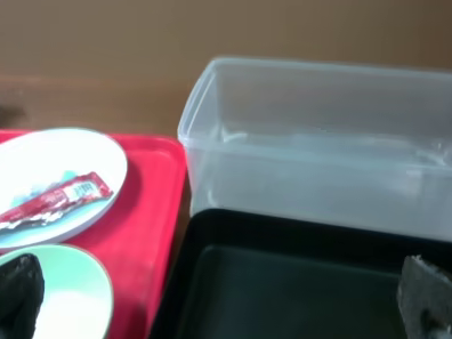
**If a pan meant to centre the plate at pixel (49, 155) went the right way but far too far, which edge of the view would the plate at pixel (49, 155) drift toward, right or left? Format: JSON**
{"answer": "right"}

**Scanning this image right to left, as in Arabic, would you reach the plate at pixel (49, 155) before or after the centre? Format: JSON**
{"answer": "after"}

